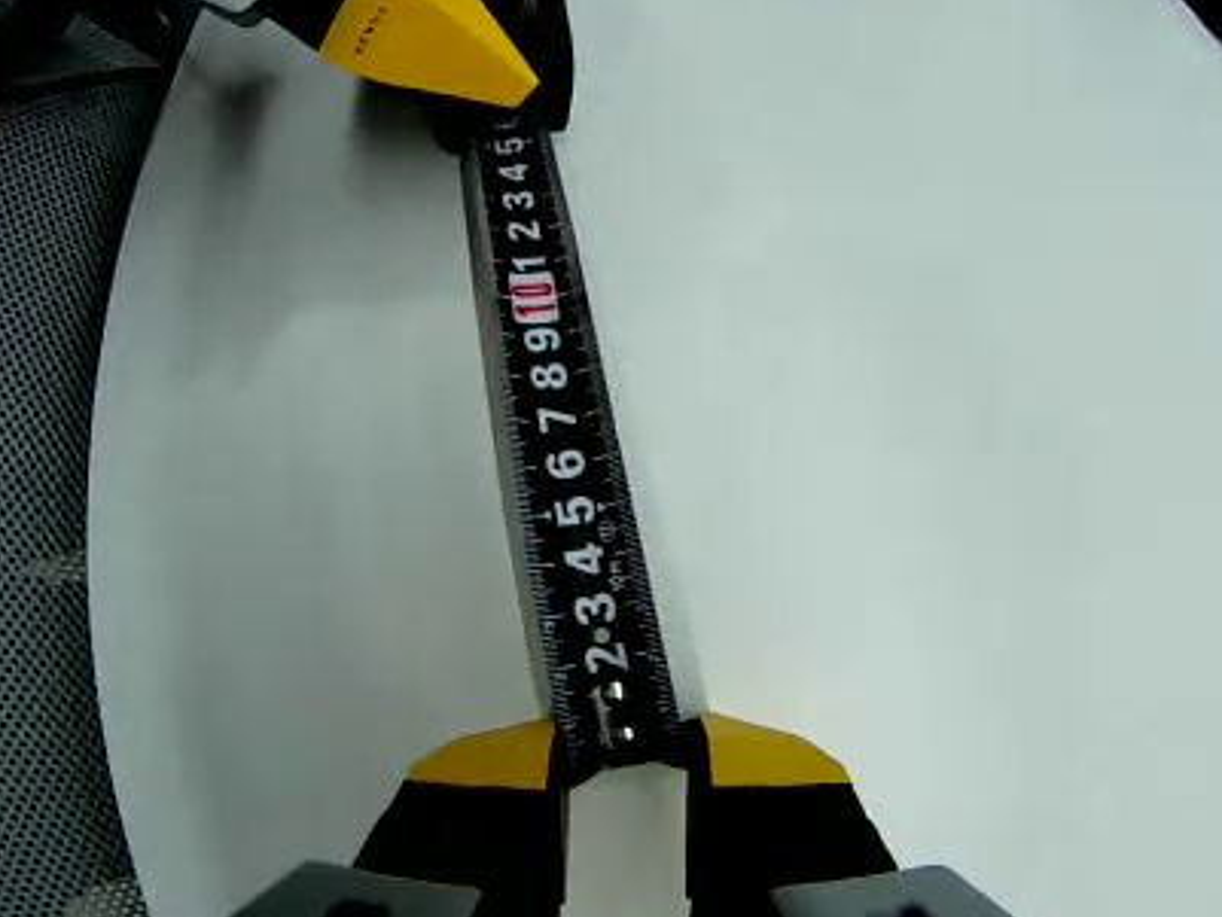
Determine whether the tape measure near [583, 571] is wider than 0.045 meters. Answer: no
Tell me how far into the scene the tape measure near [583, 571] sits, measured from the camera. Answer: 0.114 meters
